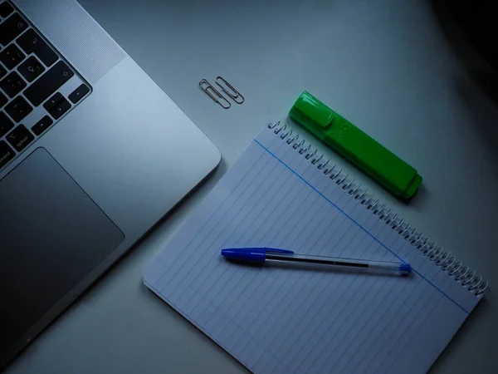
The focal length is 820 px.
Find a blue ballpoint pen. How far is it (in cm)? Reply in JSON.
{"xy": [311, 260], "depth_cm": 64.5}
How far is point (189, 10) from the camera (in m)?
0.680
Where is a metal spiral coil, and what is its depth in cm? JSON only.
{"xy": [386, 214], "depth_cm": 65.7}
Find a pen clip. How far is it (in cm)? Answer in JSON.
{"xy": [277, 250], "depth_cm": 64.5}
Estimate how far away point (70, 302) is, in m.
0.627
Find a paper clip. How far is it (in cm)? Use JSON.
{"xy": [216, 92], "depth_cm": 67.0}
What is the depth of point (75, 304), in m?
0.637
